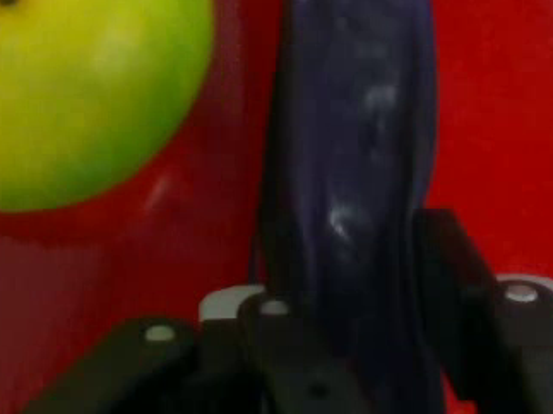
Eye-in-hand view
Q: When you look at this photo, can you tell me which of the two, the long purple toy eggplant near (x=355, y=112) or the spot at pixel (x=173, y=211), is positioned farther away from the camera that took it? Reply in plain English.
A: My answer is the spot at pixel (x=173, y=211).
Q: quick q: the spot at pixel (x=151, y=132) under 10 cm from the cam? Write 1 for yes and 0 for no.
A: 0
Q: Length of the straight line joining the spot at pixel (x=173, y=211) and the spot at pixel (x=209, y=372)? Reply in plain English.
A: Best guess: 10 cm.
Q: Between the spot at pixel (x=410, y=296) and the spot at pixel (x=77, y=331), how much farther out is the latter? Reply in plain English.
A: About 5 cm.
Q: Please tell me the depth of the spot at pixel (x=110, y=380) as seen from the camera. Reply in plain English.
A: The camera is 13 cm from the spot at pixel (x=110, y=380).
